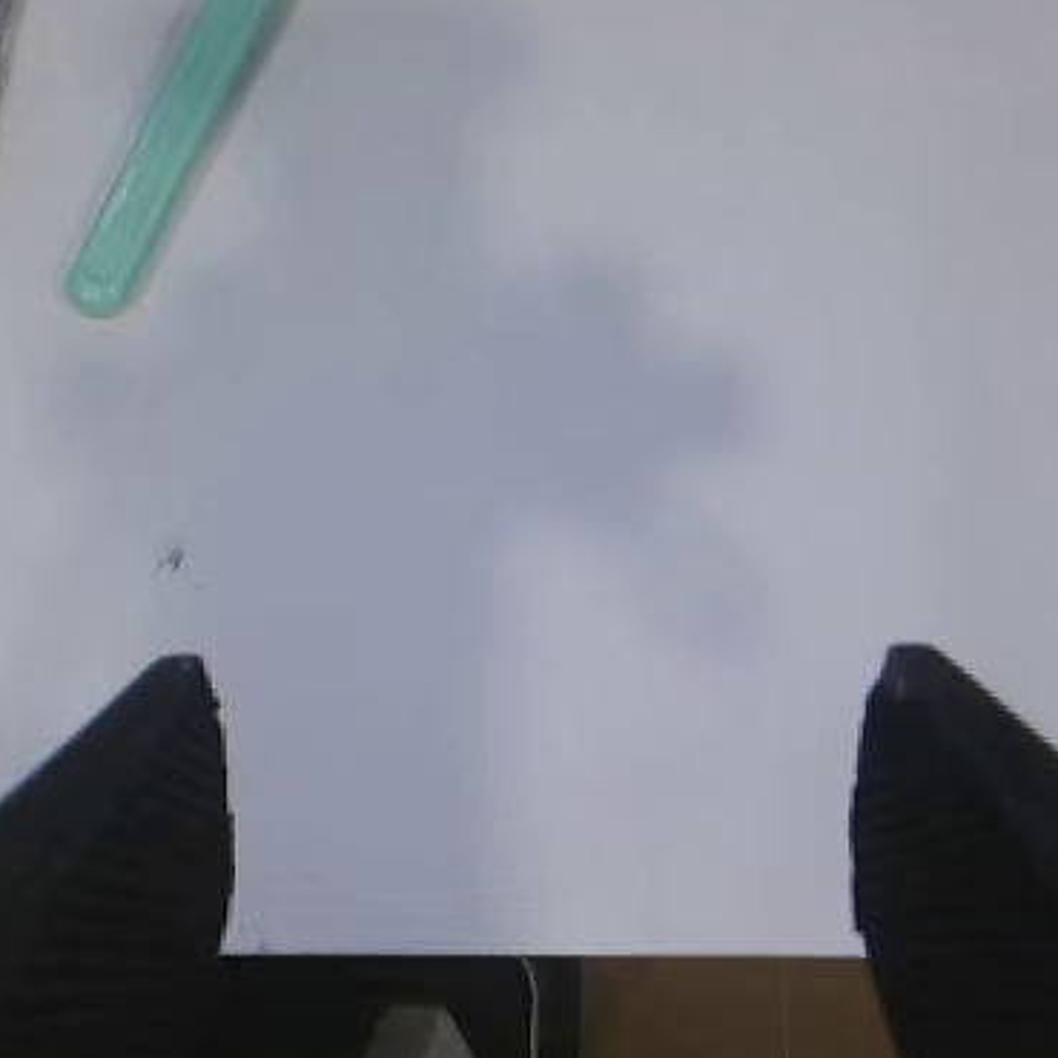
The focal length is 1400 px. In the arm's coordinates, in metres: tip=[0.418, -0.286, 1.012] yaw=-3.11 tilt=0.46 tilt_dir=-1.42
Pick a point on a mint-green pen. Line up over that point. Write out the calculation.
Mint-green pen: pixel (205, 78)
Spot straight below the gripper: (566, 529)
Offset right in the image ≈ -0.090 m
Offset up in the image ≈ 0.114 m
Image right, in the arm's axes = (cos(yaw), sin(yaw)) = (cos(-3.11), sin(-3.11)) = (-1.000, -0.032)
Image up, in the arm's axes = (-sin(yaw), cos(yaw)) = (0.032, -1.000)
Move = offset right × image right + offset up × image up = -0.090 × (-1.000, -0.032) + 0.114 × (0.032, -1.000) = (0.094, -0.111) m
Goal = tip + move = (0.418, -0.286) + (0.094, -0.111) = (0.512, -0.397) m
Distance to move = √(0.094² + (-0.111)²) = 0.145 m
Lined up already (within 0.02 m)? 0.145 ≥ 0.02, so no
